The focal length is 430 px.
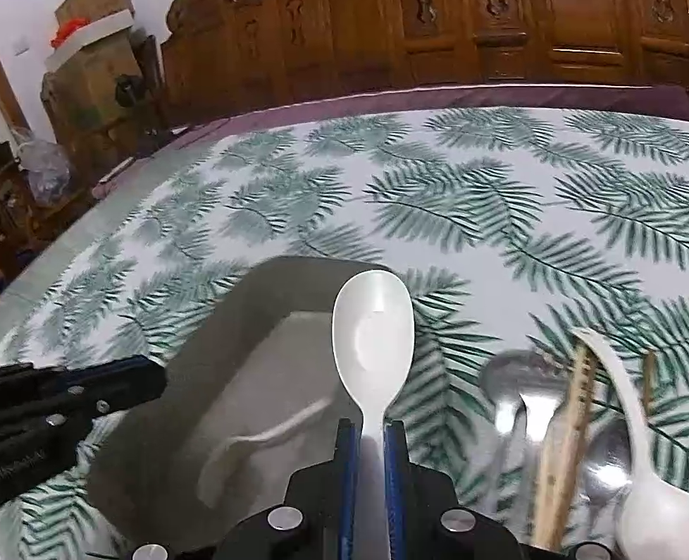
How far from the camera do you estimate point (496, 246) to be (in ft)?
1.105

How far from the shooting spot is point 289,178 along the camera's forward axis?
58.2 centimetres

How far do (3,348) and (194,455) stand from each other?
1.560 feet

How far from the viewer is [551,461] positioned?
18.7 cm

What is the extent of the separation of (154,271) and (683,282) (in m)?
0.533

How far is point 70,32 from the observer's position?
1.518 m

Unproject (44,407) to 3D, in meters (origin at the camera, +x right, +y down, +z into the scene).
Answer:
(-0.112, 0.043, 0.127)

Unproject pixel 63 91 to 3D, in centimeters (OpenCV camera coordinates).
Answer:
(-134.5, -93.7, 161.6)

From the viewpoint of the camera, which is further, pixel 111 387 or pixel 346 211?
pixel 346 211

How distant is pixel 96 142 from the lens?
1.647 metres

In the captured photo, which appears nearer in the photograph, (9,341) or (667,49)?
(9,341)

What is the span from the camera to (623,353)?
22.2 centimetres

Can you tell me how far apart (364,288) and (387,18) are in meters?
1.341

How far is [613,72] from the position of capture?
0.922 meters

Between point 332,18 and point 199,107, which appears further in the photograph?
point 199,107

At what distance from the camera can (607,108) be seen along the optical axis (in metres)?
0.823

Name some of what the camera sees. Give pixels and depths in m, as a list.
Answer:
- soup spoon (261, 445): 0.248 m
- flat white spoon (373, 332): 0.164 m
- tray (204, 346): 0.279 m

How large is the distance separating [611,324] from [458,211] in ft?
0.603
